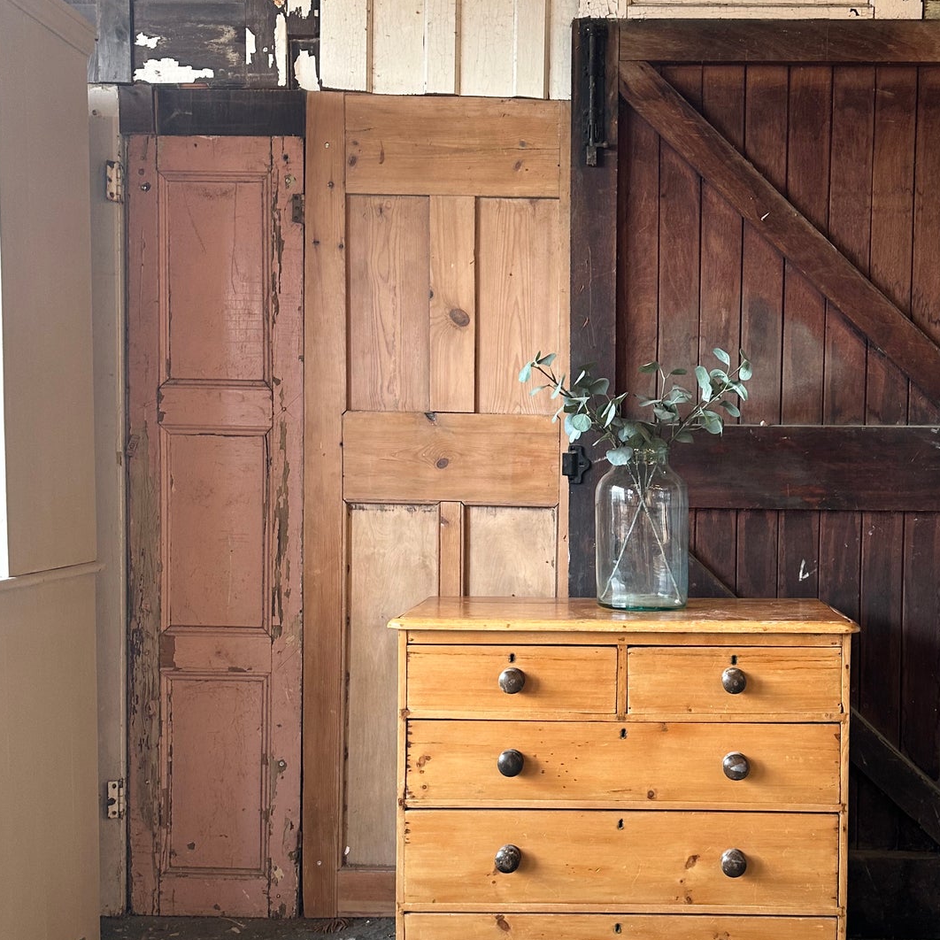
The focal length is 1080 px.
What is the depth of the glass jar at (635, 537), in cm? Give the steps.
Edges: (641, 464), (641, 609)
True size ≈ 35.0 cm
Size in the image = 609 - 464 = 145 px
Distance from the camera = focal length * true size / size in the image = 1080 * 35.0 / 145 = 260.7 cm
